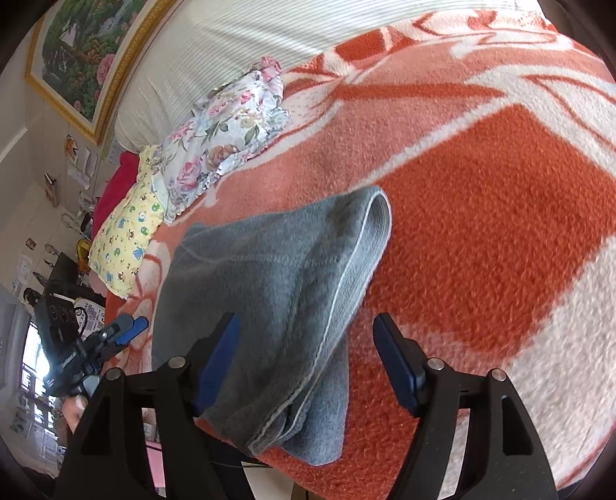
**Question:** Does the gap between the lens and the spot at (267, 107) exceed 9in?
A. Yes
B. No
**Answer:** A.

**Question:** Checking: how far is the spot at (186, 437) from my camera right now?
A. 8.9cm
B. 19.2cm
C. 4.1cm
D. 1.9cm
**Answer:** C.

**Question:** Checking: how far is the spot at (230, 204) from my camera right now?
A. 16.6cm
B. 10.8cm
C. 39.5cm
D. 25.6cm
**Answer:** C.

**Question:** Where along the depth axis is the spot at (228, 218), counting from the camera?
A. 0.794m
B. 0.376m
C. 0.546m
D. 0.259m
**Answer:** B.

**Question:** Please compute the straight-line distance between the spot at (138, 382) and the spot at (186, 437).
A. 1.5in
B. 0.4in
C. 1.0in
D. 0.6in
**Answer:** A.

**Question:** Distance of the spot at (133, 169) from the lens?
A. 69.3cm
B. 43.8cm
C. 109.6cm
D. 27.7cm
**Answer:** A.

